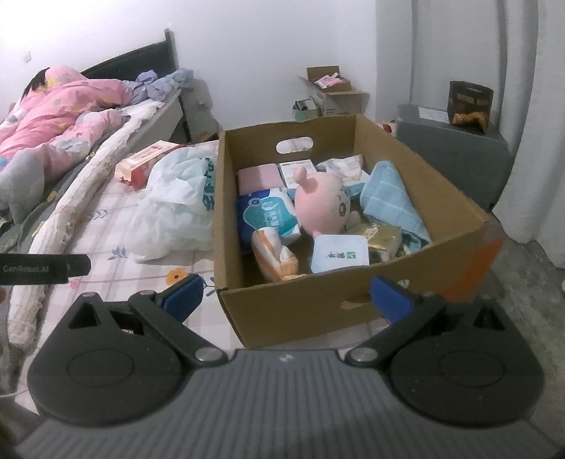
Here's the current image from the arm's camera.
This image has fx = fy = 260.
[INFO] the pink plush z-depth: 353 millimeters
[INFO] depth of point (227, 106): 1953 millimeters
